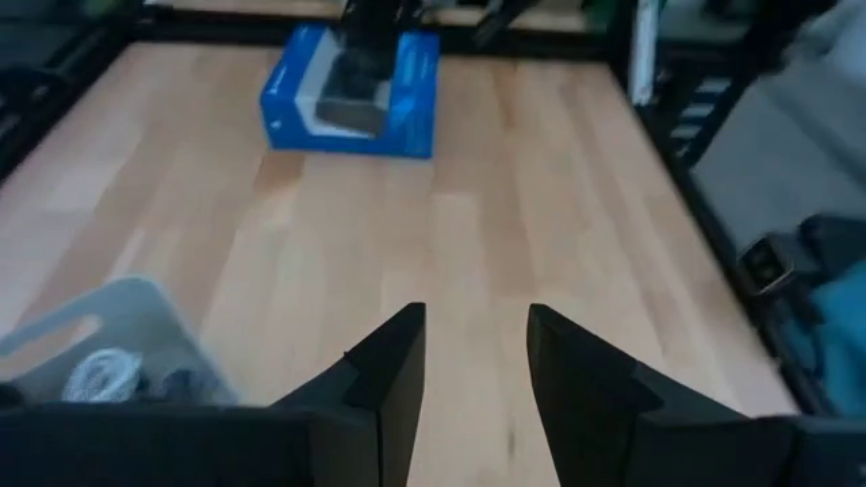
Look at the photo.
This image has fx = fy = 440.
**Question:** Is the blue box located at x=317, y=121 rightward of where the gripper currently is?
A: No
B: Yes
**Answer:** A: No

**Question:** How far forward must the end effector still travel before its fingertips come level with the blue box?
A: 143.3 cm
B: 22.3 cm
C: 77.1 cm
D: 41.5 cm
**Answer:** D: 41.5 cm

